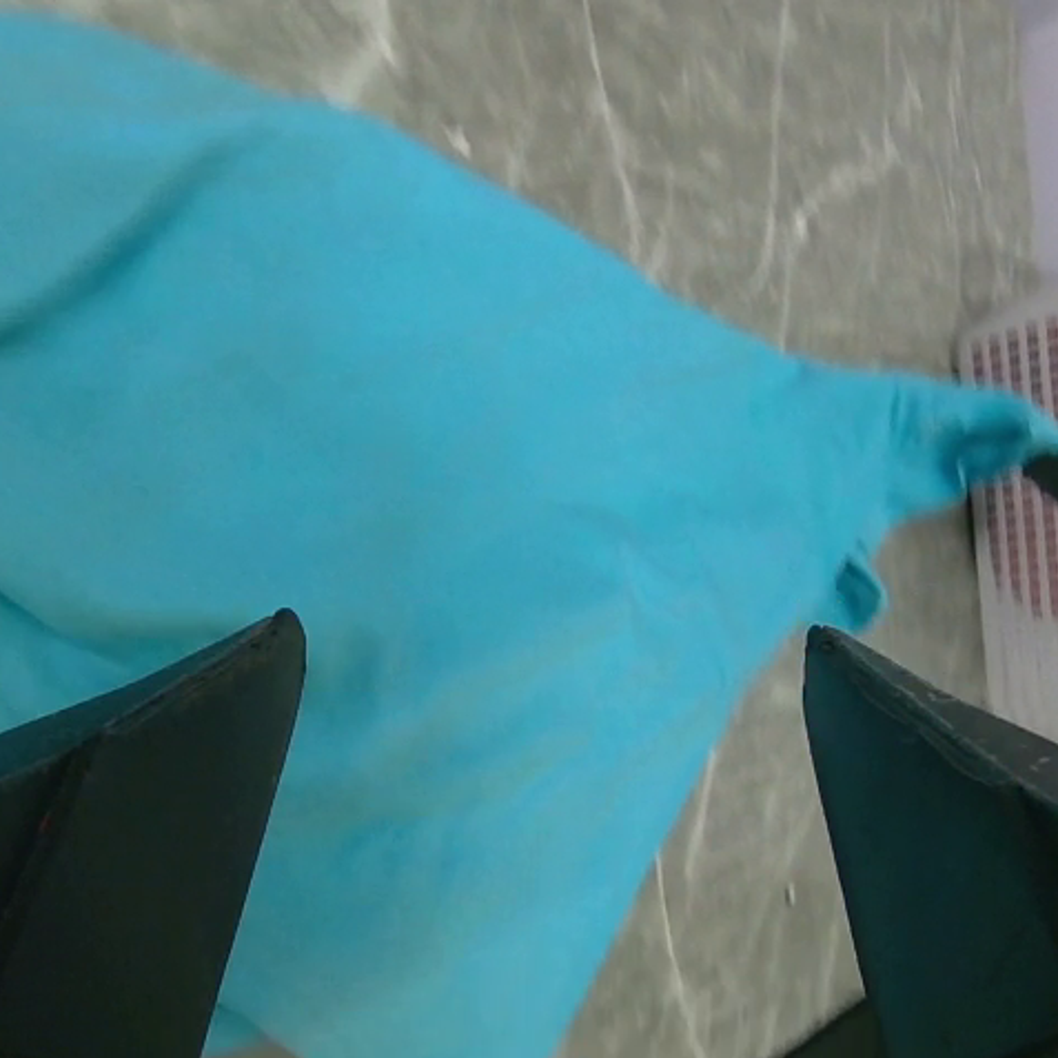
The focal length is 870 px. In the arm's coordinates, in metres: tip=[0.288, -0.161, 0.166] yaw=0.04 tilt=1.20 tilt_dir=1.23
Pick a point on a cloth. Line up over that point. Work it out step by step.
Cloth: pixel (229, 360)
Spot straight below the gripper: (219, 656)
Error right in the picture: about -0.005 m
Error up in the picture: about 0.091 m
Picture right, in the arm's axes = (cos(yaw), sin(yaw)) = (cos(0.04), sin(0.04)) = (0.999, 0.040)
Picture up, in the arm's axes = (-sin(yaw), cos(yaw)) = (-0.040, 0.999)
Move = error right * picture right + error up * picture up = -0.005 * (0.999, 0.040) + 0.091 * (-0.040, 0.999) = (-0.009, 0.091) m
New position = tip + move = (0.288, -0.161) + (-0.009, 0.091) = (0.279, -0.070) m
Length of the move = sqrt((-0.009)^2 + 0.091^2) = 0.091 m
Lined up to begin with (within 0.02 m)? 0.091 >= 0.02, so no
